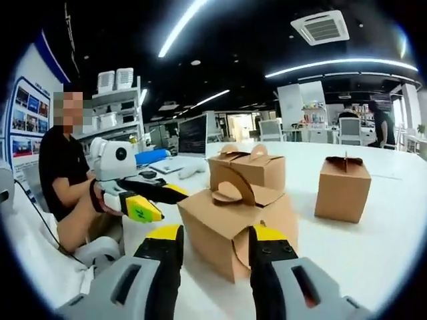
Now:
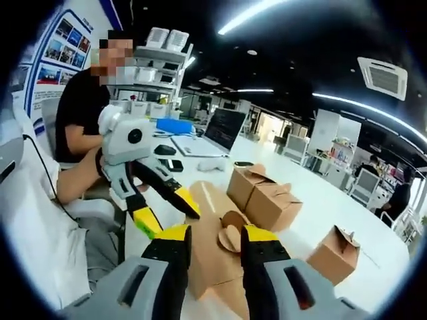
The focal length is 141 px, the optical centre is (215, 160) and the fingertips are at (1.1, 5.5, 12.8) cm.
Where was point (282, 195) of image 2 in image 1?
[259, 158]
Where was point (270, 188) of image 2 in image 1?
[246, 158]
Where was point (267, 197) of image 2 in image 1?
[244, 164]
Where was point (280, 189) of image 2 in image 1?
[255, 154]
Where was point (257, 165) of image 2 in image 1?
[228, 145]
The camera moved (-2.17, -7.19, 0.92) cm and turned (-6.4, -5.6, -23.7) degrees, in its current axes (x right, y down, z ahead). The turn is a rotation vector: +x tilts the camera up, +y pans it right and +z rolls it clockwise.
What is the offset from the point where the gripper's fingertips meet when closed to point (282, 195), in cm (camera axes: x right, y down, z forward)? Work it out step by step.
In image 1: (259, 158)
Lens distortion: too large to triangulate
Depth ≈ 29.5 cm
Right of the camera ≈ 15.5 cm
Down from the camera ≈ 8.0 cm
Offset = (right, down, depth) − fingertips = (15.5, 8.0, 29.5) − (1.1, 5.5, 12.8) = (14.4, 2.5, 16.7) cm
Between the fingers? no
